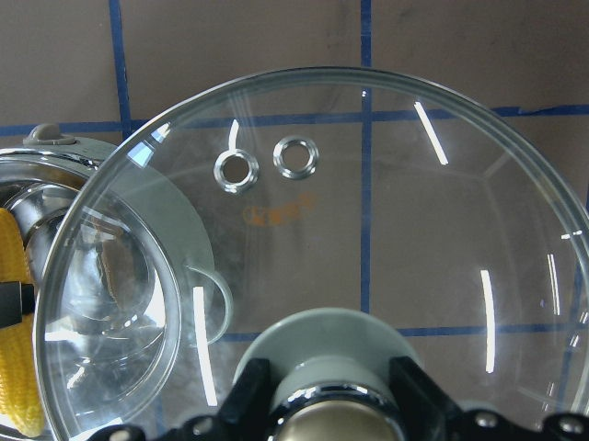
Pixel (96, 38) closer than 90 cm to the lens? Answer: yes
